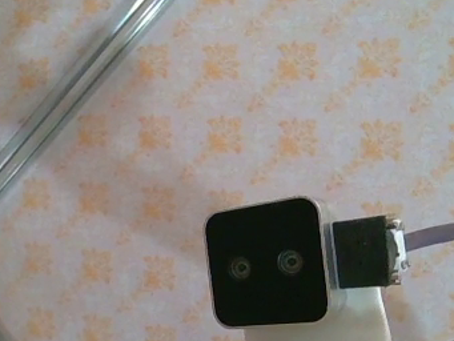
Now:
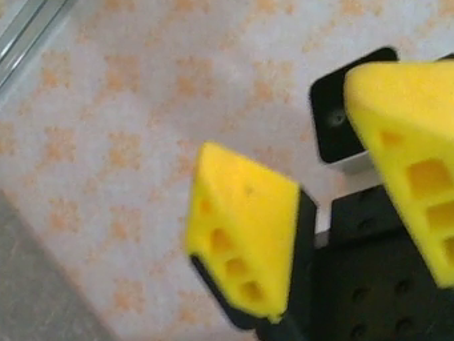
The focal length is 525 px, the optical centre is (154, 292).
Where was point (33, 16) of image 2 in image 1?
[17, 150]
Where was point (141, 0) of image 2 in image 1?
[111, 138]
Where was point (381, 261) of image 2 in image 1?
moved
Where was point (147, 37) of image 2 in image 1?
[116, 169]
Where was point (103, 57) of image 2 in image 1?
[78, 184]
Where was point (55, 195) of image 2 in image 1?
[32, 304]
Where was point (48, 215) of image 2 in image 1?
[26, 322]
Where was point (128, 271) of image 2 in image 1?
out of view
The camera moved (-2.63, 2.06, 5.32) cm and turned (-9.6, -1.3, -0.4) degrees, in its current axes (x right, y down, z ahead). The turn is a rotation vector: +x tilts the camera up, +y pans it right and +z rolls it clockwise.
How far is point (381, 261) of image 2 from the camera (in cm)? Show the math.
In image 1: it moved, so can't triangulate
Depth ≈ 19.4 cm
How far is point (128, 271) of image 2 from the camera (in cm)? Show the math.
In image 1: out of view, so can't triangulate
Depth ≈ 70.1 cm
